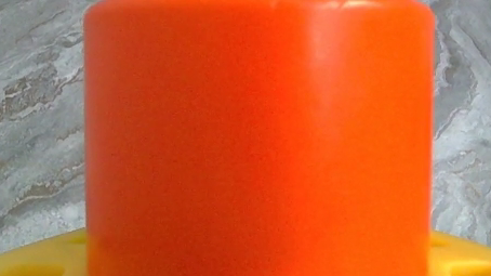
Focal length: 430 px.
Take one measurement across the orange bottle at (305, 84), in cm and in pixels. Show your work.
Physical size ≈ 4.6 cm
Edges: (85, 84), (433, 84)
Size in the image = 433 − 85 = 348 px
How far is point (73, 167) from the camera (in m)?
0.342
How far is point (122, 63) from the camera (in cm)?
5.0
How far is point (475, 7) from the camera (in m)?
0.564
